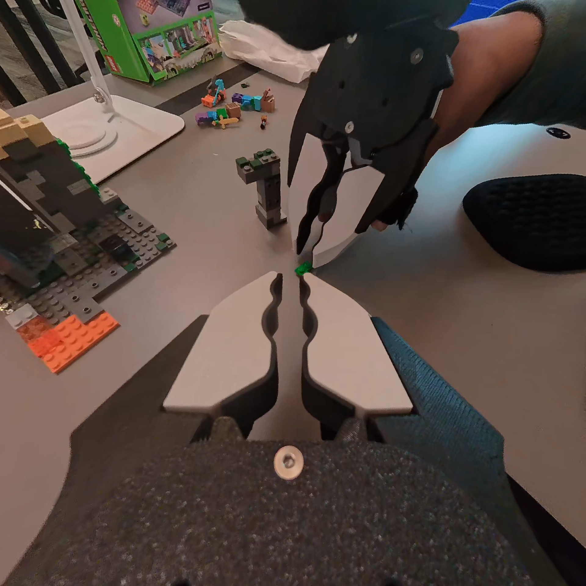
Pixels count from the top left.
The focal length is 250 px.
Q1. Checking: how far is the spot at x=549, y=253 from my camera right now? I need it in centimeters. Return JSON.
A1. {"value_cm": 23.3}

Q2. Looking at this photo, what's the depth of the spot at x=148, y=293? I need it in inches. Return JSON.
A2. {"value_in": 8.2}

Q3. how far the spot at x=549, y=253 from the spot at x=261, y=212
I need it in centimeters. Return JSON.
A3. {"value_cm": 27.7}

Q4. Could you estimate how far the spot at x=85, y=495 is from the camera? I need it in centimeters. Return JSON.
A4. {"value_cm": 4.7}

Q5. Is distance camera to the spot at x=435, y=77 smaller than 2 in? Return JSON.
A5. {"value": false}

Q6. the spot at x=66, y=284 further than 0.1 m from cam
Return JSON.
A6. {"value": true}

